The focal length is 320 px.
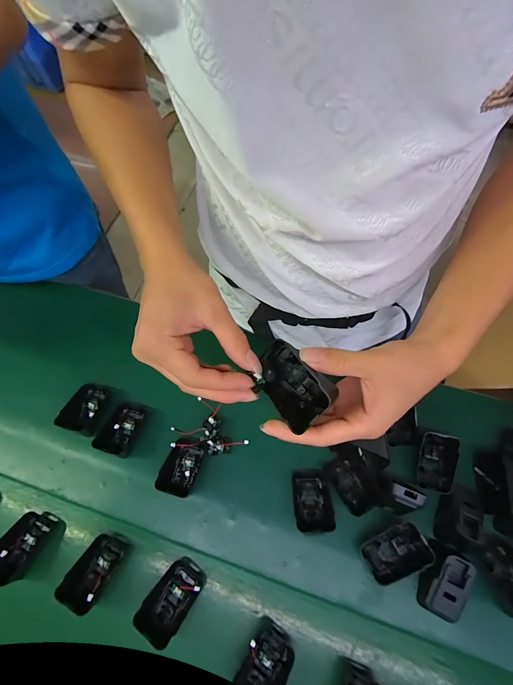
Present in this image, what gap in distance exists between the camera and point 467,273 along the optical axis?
27.0 cm

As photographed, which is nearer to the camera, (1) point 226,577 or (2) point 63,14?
(2) point 63,14

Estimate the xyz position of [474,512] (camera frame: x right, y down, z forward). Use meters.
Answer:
(0.252, 0.197, 0.370)

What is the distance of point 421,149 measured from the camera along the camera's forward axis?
8.23 inches

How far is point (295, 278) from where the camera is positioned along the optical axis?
0.306 meters

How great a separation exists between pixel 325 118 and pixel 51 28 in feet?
0.654

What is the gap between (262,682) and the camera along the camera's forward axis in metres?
0.323

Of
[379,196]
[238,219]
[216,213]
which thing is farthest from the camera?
[216,213]

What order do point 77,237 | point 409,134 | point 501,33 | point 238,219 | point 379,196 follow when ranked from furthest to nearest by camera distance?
point 77,237 → point 238,219 → point 379,196 → point 409,134 → point 501,33

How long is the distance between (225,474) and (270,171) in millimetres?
352

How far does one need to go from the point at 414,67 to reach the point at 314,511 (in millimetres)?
414

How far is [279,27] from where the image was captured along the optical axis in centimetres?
16.2

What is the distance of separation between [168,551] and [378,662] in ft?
0.844

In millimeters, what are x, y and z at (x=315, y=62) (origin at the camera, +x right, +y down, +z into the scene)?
(32, -152, 174)

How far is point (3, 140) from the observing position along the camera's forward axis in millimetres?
391

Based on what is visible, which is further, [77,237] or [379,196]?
[77,237]

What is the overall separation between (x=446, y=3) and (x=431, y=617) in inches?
19.88

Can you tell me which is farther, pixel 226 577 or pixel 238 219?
pixel 226 577

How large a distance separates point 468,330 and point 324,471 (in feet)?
0.808

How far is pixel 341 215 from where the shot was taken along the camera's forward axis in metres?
0.245

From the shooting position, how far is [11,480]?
0.422 metres

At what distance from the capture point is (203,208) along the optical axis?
0.360 meters

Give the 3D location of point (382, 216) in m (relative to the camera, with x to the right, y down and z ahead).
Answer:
(0.097, -0.097, 0.246)
